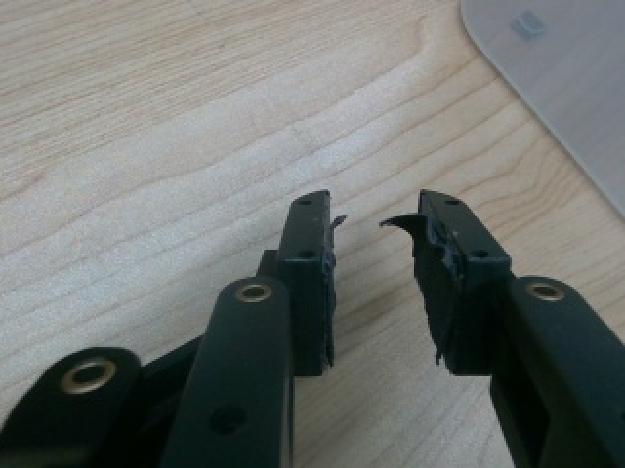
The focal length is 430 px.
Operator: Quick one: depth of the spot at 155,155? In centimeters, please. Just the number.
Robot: 12.6
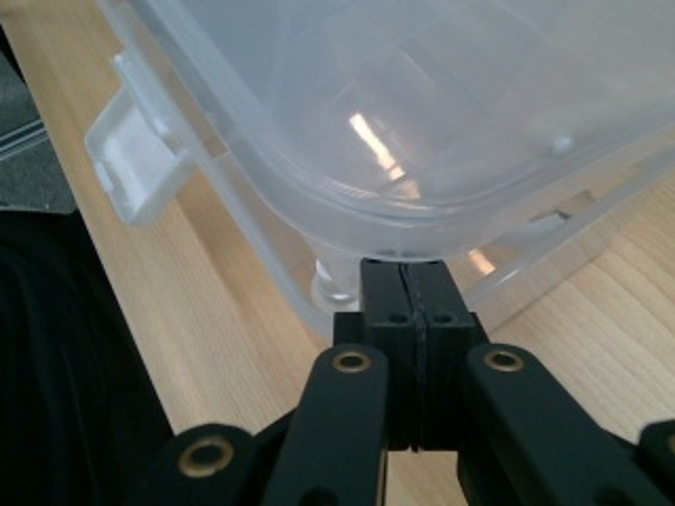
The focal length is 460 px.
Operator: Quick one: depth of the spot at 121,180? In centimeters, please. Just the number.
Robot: 22.9
